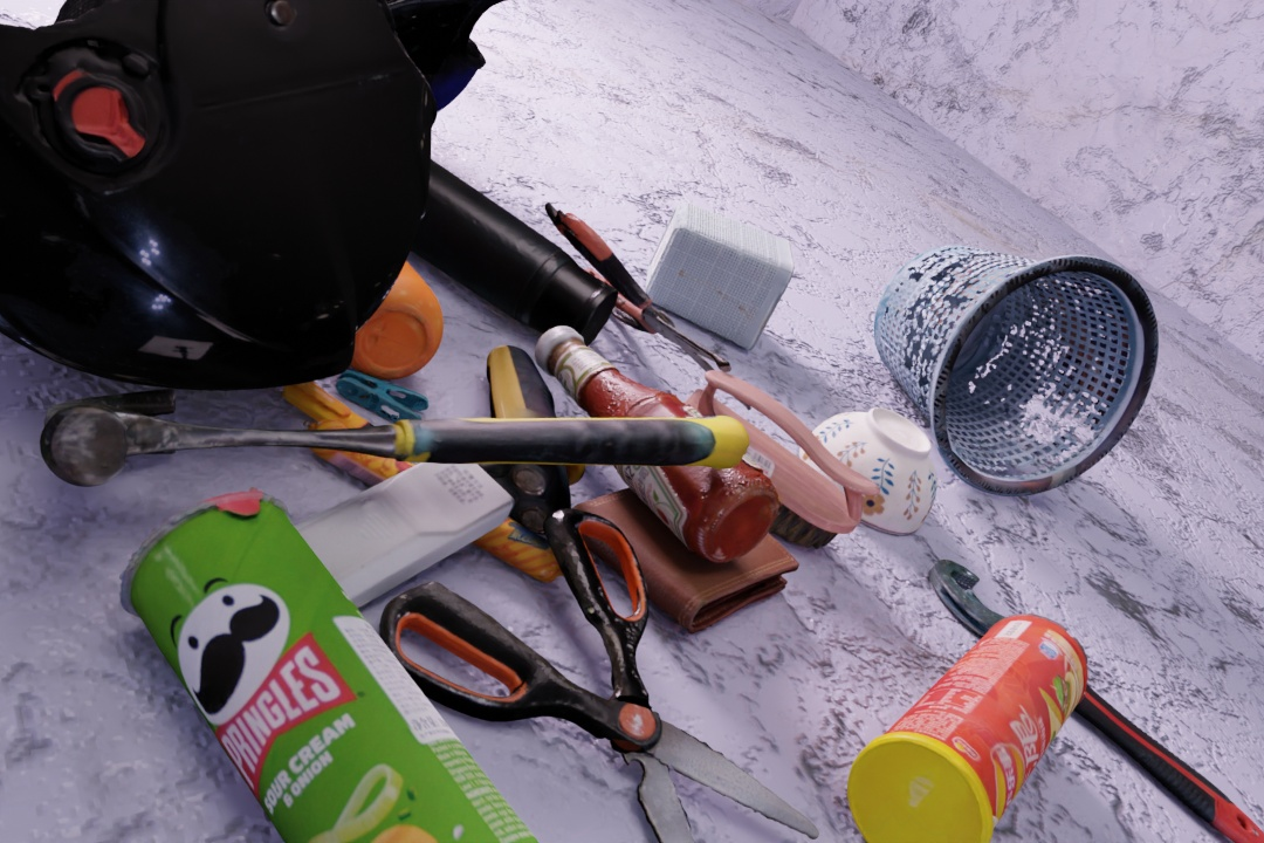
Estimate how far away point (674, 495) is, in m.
0.628
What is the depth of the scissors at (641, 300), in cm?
82.0
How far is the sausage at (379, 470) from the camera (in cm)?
57.4
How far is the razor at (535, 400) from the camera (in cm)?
65.3
